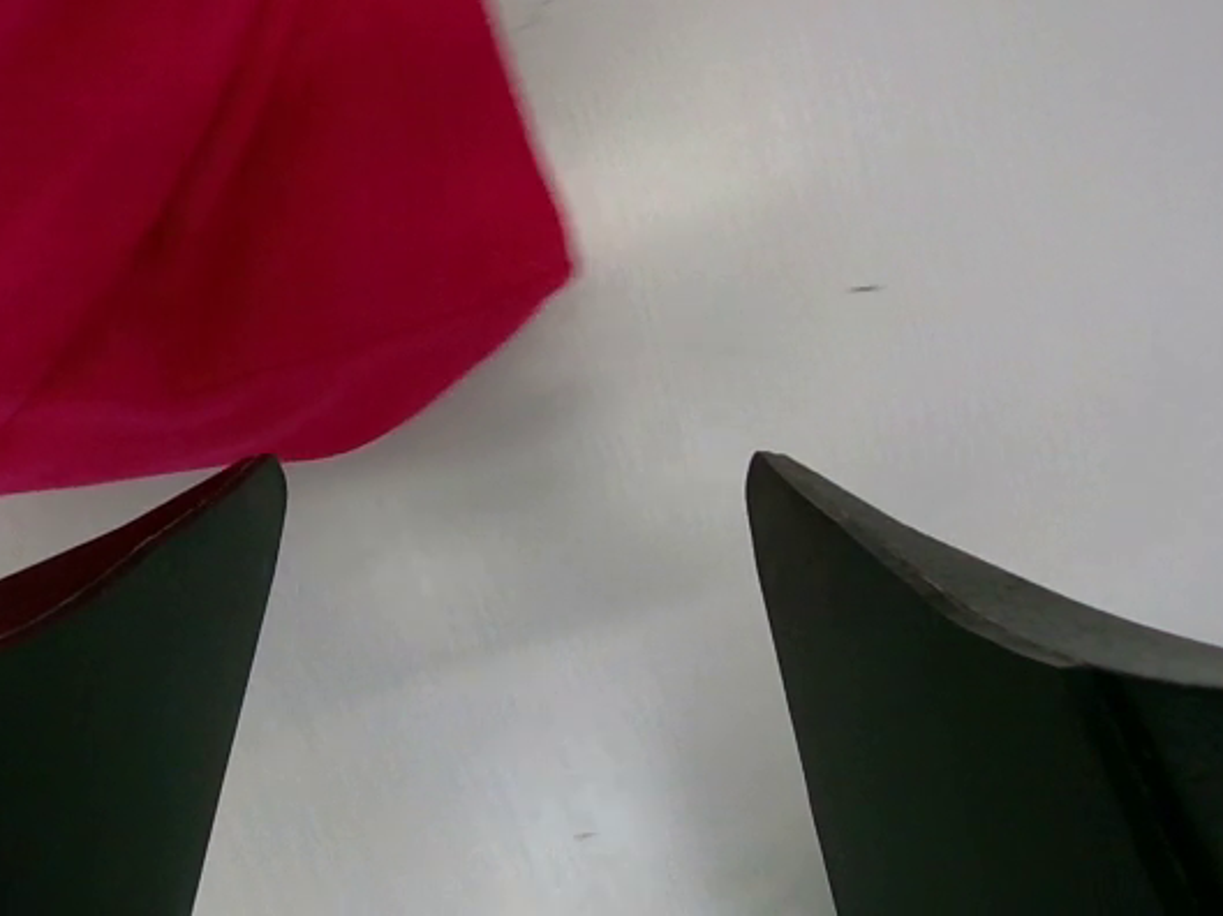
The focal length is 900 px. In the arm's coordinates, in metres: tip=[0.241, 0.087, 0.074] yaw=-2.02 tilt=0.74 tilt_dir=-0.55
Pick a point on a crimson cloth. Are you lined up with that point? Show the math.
Crimson cloth: pixel (165, 186)
Spot straight below the gripper: (491, 405)
Gap right in the picture ≈ -0.066 m
Gap up in the picture ≈ 0.049 m
Picture right, in the arm's axes = (cos(yaw), sin(yaw)) = (cos(-2.02), sin(-2.02)) = (-0.434, -0.901)
Picture up, in the arm's axes = (-sin(yaw), cos(yaw)) = (0.901, -0.434)
Move = gap right · picture right + gap up · picture up = -0.066 · (-0.434, -0.901) + 0.049 · (0.901, -0.434) = (0.073, 0.038) m
Target = tip + move = (0.241, 0.087) + (0.073, 0.038) = (0.314, 0.125) m
Length of the move = √(0.073² + 0.038²) = 0.082 m
Lined up (within 0.02 m)? 0.082 ≥ 0.02, so no
